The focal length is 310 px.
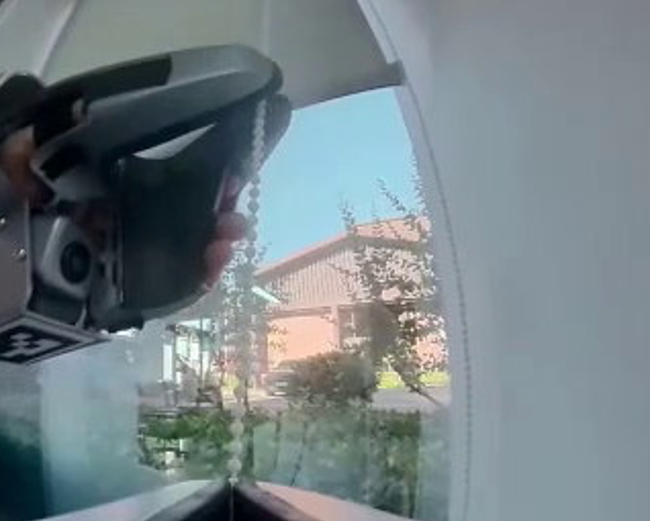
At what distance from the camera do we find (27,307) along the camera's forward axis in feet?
0.244

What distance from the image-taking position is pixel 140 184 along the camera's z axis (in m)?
0.129

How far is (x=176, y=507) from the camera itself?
0.059 m

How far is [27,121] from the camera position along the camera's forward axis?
9.3 centimetres

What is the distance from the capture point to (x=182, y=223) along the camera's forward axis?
0.133 m

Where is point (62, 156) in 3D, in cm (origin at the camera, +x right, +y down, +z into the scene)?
(-10.1, -4.8, 9.6)

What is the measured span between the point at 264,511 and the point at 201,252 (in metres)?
0.109

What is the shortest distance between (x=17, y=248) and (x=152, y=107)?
0.074 metres

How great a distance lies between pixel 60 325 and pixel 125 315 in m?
0.037

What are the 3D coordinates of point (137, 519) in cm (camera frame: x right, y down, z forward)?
(-4.3, 6.4, 4.9)

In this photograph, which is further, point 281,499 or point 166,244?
point 166,244

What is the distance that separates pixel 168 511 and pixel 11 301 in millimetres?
92

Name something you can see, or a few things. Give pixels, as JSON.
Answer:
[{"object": "bead chain", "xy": [238, 411]}]

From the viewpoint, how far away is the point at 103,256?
121mm

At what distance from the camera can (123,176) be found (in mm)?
127

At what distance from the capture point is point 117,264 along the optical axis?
0.412ft
